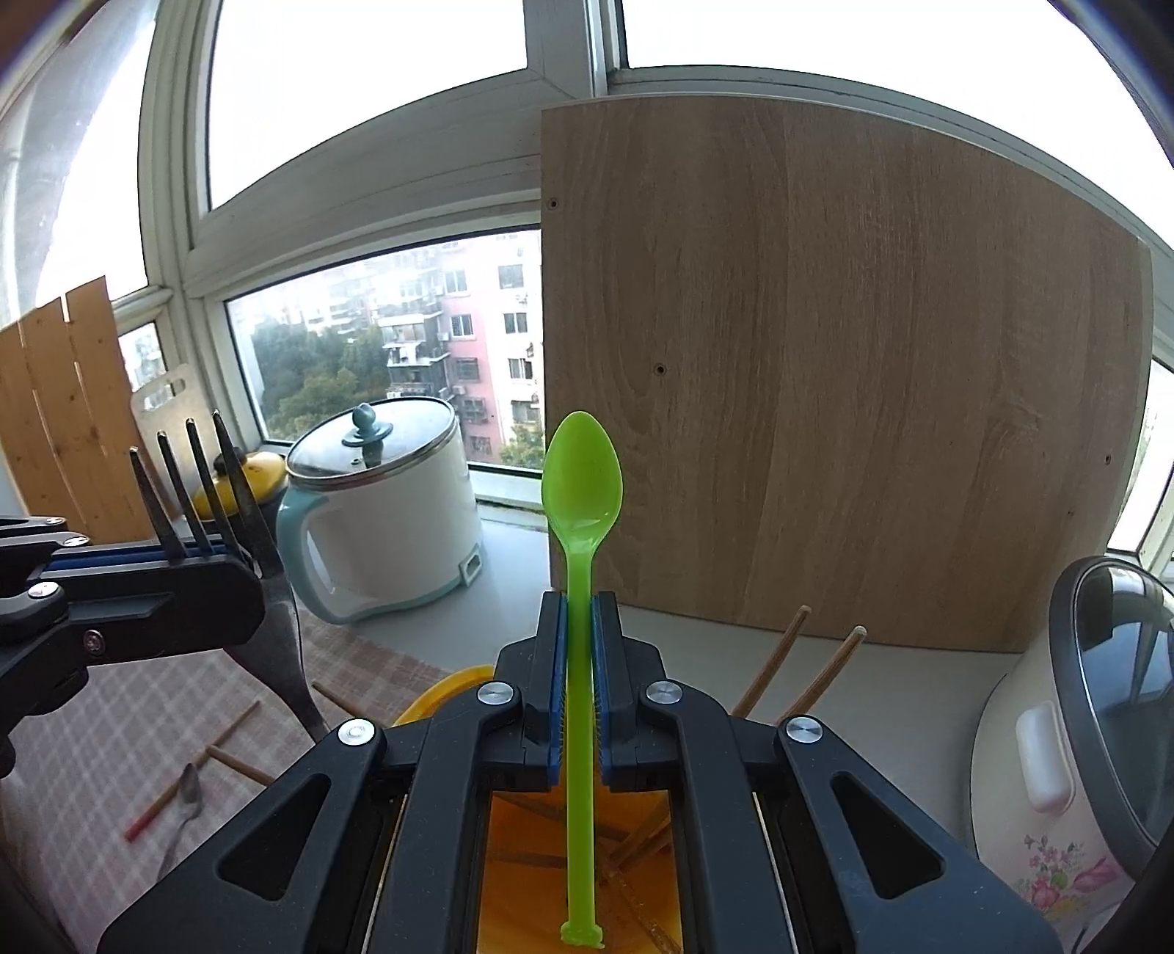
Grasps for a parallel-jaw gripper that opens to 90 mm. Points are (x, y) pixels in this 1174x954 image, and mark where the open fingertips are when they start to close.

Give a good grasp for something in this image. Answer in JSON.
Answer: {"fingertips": [[787, 673], [842, 729]]}

